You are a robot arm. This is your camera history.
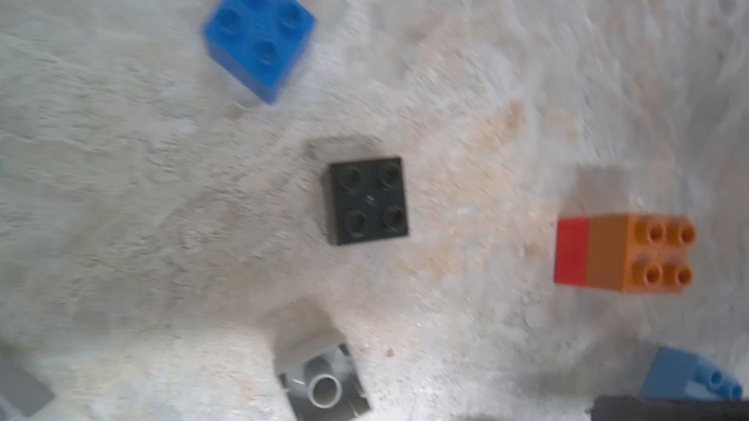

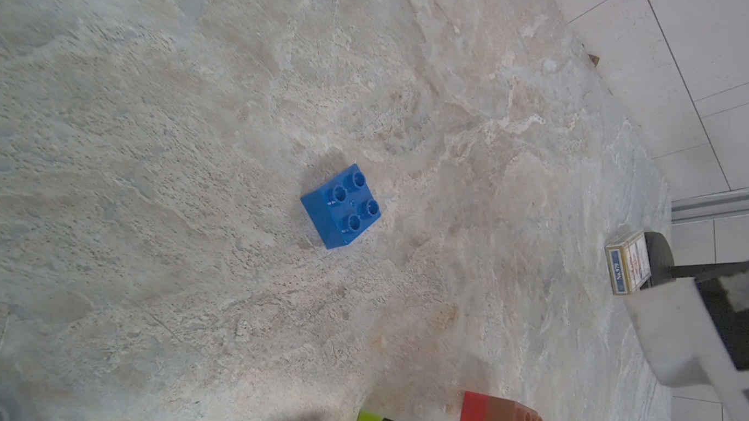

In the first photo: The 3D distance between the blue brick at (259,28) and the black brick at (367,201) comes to 7.2 centimetres.
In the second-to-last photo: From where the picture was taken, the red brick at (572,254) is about 17.3 centimetres away.
